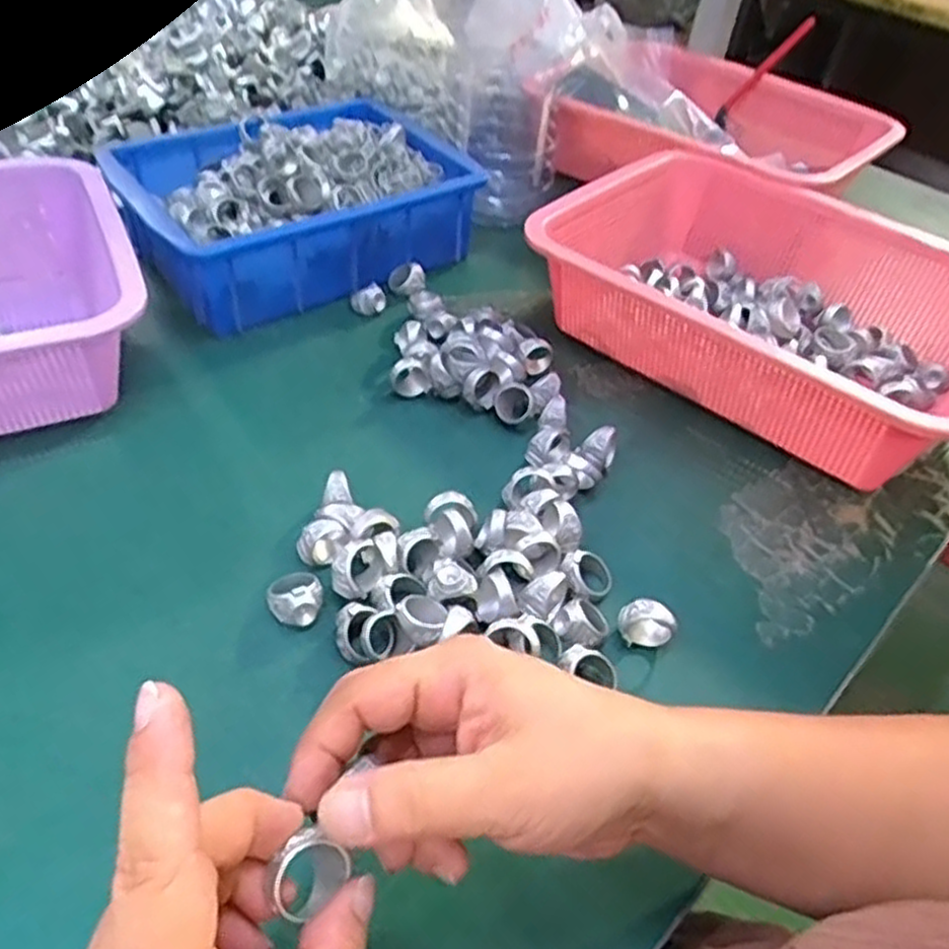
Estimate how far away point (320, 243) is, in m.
0.55
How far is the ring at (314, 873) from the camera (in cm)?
22.4
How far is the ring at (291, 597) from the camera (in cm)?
37.5
